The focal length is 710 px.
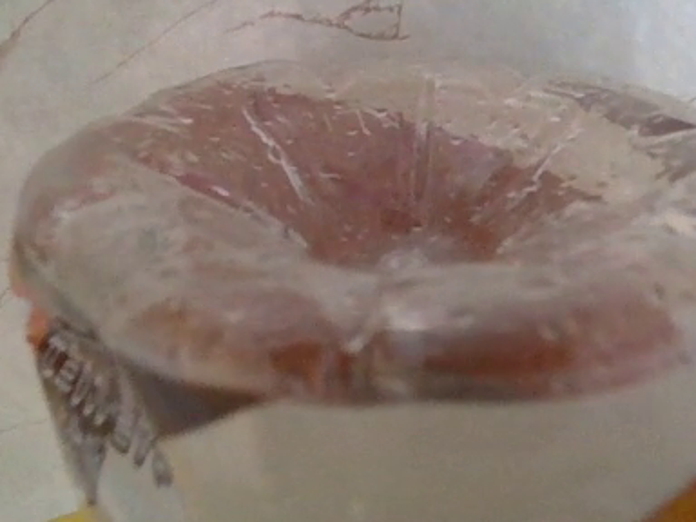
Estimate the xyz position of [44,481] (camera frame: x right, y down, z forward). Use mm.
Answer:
(-50, 37, 122)

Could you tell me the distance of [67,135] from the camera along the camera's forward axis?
9.9 cm

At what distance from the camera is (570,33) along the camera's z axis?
0.268 ft

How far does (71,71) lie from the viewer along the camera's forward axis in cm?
9.6

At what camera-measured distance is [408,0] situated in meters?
0.08

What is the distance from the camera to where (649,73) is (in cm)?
8.1

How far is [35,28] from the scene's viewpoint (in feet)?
0.31

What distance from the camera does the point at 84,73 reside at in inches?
3.76

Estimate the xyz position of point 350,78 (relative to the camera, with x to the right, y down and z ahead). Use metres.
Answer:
(0.000, -0.022, 0.086)

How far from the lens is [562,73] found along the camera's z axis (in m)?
0.08

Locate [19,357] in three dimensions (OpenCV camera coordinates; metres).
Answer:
(-0.051, 0.015, 0.114)

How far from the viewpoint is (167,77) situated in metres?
0.09
